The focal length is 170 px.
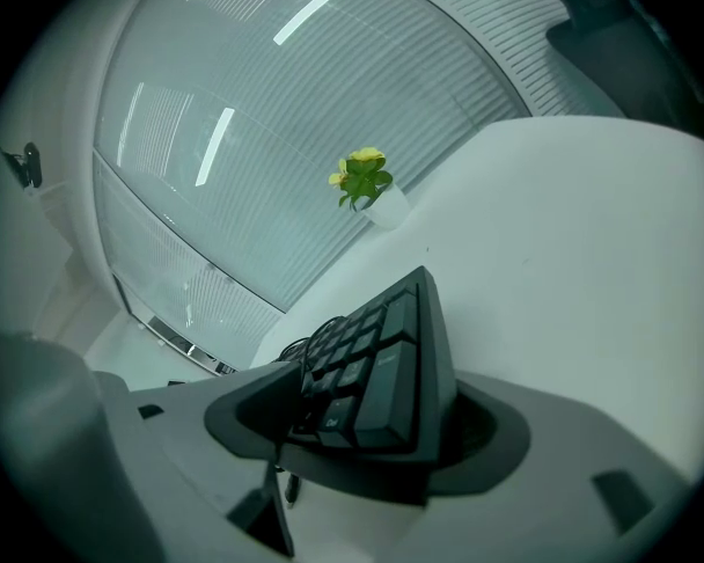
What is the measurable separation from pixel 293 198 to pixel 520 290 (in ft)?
1.62

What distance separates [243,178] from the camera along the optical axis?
40.2 cm

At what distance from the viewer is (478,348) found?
3.45 inches

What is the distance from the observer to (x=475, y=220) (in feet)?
0.47

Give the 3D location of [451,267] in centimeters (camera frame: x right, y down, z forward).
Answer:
(8.7, -1.3, 14.1)

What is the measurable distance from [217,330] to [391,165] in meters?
1.13

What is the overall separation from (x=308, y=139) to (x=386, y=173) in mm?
265

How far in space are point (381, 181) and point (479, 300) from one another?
210 mm

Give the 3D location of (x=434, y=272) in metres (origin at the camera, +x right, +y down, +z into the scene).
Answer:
(0.077, -0.008, 0.154)

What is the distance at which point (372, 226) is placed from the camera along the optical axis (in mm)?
376

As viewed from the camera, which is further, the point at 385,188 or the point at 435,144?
the point at 435,144

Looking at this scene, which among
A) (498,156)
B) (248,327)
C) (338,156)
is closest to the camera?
(498,156)

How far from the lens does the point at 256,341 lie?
32.96 inches

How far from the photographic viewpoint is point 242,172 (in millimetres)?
390

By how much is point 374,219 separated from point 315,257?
29.9 cm

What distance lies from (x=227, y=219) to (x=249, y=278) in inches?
8.85

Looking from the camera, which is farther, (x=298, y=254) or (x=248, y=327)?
(x=248, y=327)

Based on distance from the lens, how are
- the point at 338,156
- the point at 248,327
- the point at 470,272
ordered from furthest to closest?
the point at 248,327 > the point at 338,156 > the point at 470,272

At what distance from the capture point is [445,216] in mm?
185

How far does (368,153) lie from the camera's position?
227 millimetres

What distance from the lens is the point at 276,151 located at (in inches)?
14.26

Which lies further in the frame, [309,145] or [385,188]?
[309,145]

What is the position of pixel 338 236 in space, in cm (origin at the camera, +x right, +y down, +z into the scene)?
(-3.8, -12.5, 48.2)
